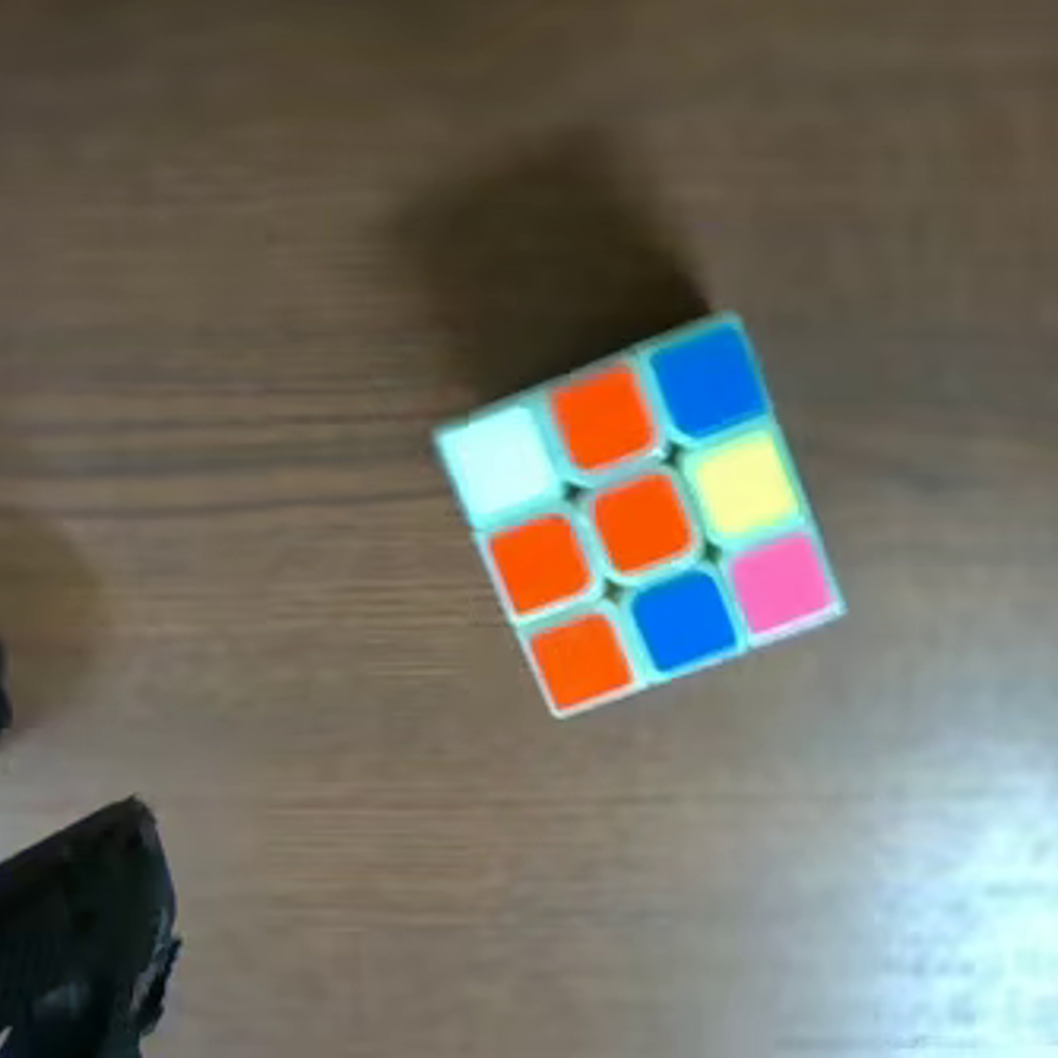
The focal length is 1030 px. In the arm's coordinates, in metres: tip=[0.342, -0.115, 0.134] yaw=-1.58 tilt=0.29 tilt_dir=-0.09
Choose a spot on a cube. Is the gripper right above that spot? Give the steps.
Cube: at (625, 476)
Spot straight below the gripper: (651, 614)
Gap right in the image ≈ -0.004 m
Gap up in the image ≈ 0.024 m
Image right, in the arm's axes = (cos(yaw), sin(yaw)) = (cos(-1.58), sin(-1.58)) = (-0.009, -1.000)
Image up, in the arm's axes = (-sin(yaw), cos(yaw)) = (1.000, -0.009)
Move = gap right × image right + gap up × image up = -0.004 × (-0.009, -1.000) + 0.024 × (1.000, -0.009) = (0.024, 0.004) m
Target = tip + move = (0.342, -0.115) + (0.024, 0.004) = (0.366, -0.111) m
Distance to move = √(0.024² + 0.004²) = 0.024 m
Lined up (within 0.02 m)? 0.024 ≥ 0.02, so no
